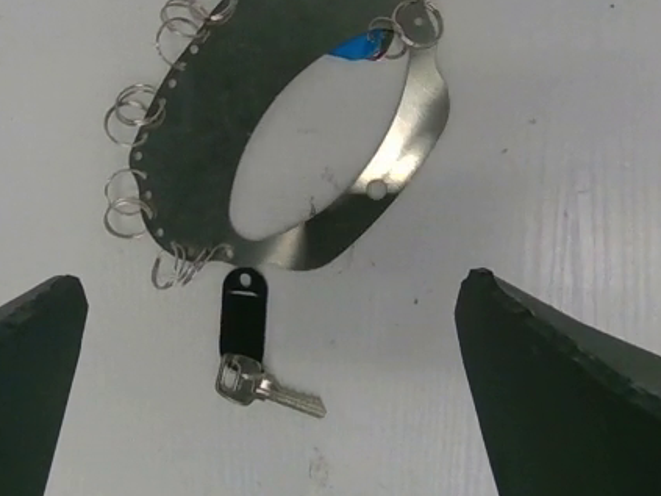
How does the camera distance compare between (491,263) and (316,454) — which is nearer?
(491,263)

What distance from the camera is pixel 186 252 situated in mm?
318

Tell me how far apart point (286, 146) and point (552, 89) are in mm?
116

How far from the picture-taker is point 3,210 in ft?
1.103

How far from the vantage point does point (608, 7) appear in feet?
0.914

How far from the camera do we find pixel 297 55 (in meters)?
0.302

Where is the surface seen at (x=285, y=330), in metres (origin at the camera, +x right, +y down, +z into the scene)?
(-0.022, 0.038, 0.314)

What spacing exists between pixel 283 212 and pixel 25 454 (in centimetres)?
20.6

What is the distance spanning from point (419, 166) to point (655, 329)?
0.115 m

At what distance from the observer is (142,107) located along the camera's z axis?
31.7 centimetres

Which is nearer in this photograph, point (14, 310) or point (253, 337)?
point (14, 310)

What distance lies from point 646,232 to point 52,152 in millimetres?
275

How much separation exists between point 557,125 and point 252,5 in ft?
0.475

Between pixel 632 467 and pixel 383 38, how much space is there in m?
0.243

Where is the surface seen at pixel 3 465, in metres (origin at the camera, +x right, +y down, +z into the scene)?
(-0.051, 0.034, 0.103)

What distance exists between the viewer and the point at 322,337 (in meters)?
0.311

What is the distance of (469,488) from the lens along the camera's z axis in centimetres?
30.4

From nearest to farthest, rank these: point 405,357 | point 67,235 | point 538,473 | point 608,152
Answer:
point 538,473, point 608,152, point 405,357, point 67,235

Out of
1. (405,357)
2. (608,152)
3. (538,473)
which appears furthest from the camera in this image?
(405,357)

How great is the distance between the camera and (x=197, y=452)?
326mm

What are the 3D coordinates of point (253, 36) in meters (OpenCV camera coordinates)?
(-0.036, -0.098, 0.305)

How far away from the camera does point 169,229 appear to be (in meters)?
0.319

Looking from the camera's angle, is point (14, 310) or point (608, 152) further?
point (608, 152)
